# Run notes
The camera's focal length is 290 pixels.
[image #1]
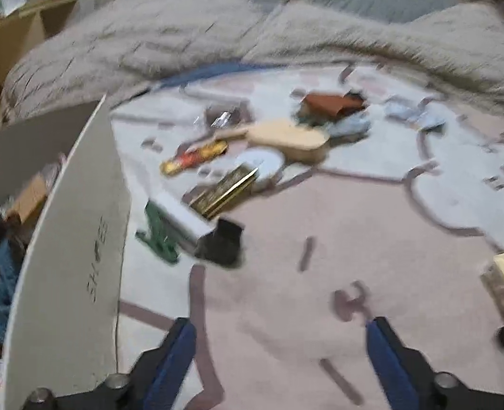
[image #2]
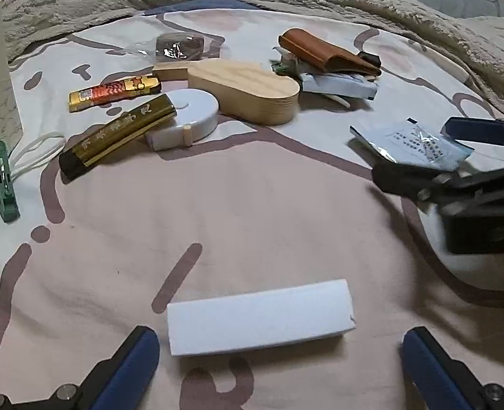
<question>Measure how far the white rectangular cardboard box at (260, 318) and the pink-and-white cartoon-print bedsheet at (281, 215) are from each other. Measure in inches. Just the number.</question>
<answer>2.5</answer>
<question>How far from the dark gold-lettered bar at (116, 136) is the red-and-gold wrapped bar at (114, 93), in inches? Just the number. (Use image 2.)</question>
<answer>3.0</answer>
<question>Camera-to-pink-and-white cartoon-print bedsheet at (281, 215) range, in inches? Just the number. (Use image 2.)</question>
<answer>5.7</answer>
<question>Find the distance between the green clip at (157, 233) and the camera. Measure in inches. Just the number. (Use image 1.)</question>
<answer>9.0</answer>
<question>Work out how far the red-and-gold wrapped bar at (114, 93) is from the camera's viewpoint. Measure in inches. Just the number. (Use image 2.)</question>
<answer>8.2</answer>
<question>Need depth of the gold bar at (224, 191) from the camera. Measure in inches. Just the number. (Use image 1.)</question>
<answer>10.5</answer>
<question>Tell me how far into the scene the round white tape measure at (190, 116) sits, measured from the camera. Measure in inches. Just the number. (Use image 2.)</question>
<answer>7.0</answer>
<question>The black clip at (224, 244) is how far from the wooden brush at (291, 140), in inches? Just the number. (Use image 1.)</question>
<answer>5.9</answer>
